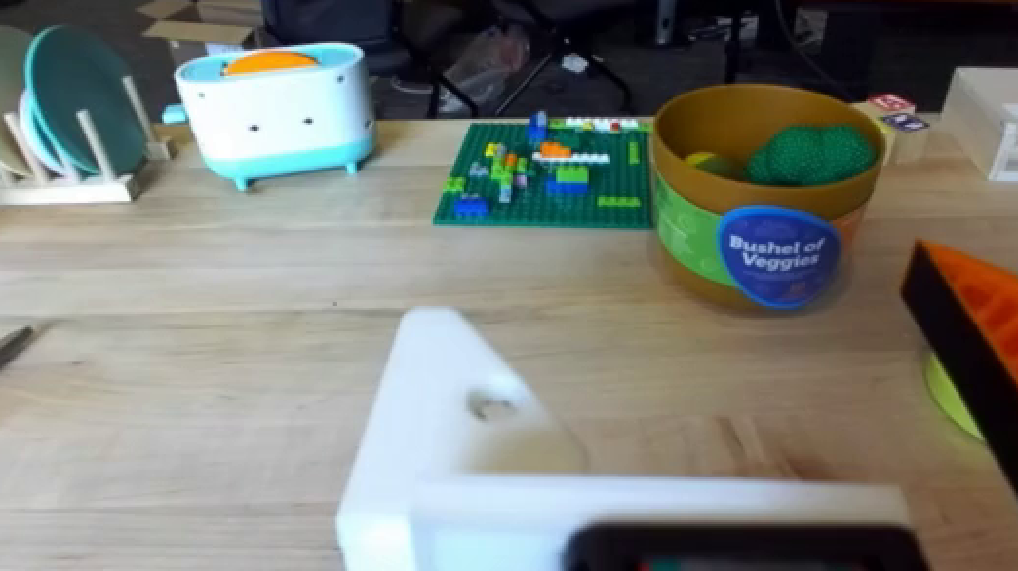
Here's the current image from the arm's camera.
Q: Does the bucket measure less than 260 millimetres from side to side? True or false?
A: true
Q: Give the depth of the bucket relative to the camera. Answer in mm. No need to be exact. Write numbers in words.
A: four hundred four millimetres
